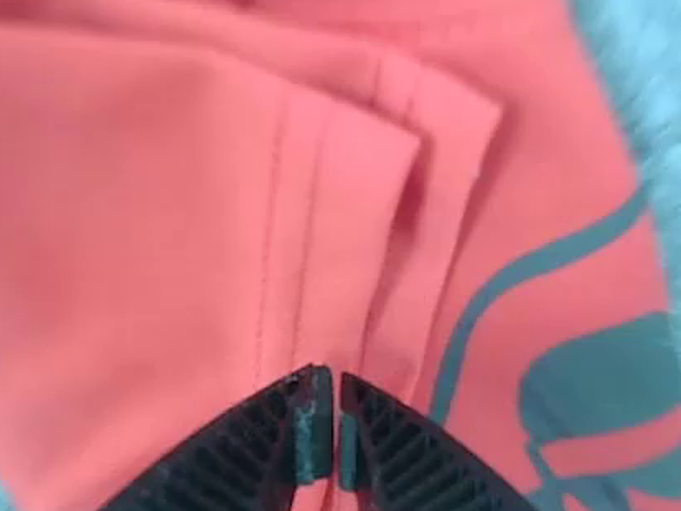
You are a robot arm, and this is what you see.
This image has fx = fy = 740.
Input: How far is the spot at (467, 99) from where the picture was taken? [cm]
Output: 11.1
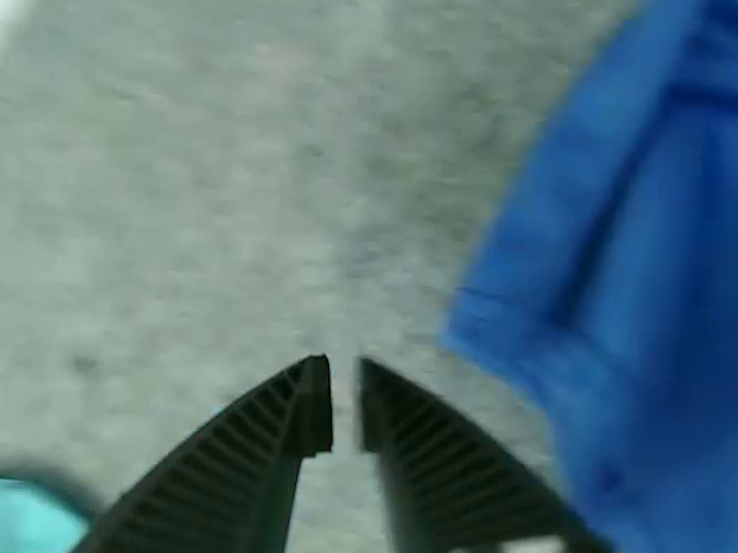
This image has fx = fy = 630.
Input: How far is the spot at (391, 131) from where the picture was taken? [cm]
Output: 21.7
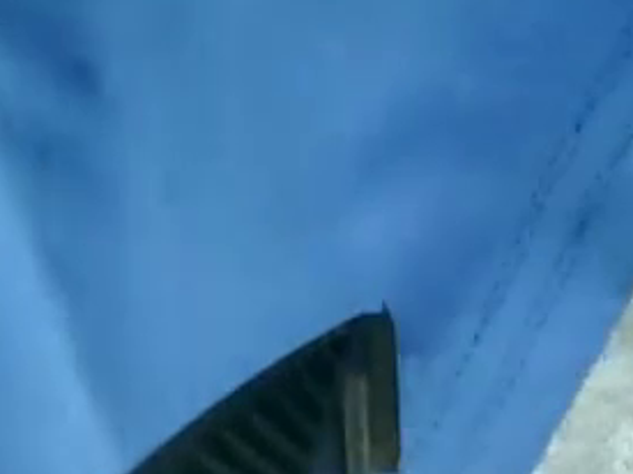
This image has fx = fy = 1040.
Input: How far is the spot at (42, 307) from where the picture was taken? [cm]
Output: 14.8
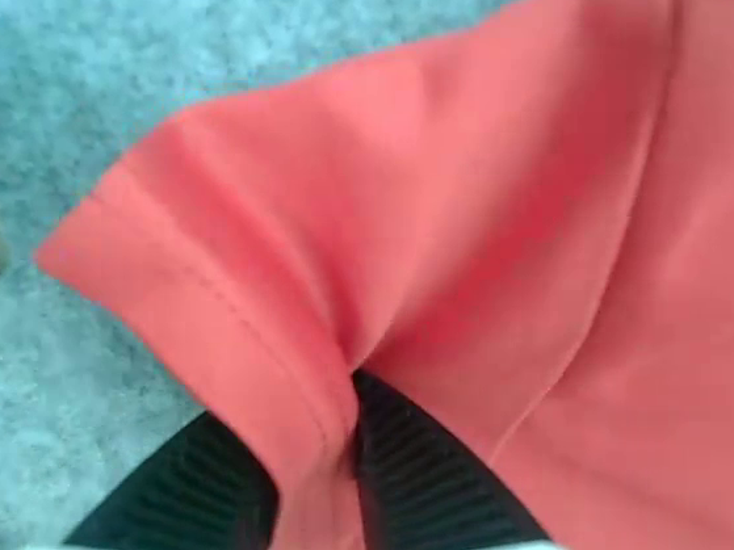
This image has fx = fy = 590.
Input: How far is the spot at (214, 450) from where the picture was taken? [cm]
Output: 10.0
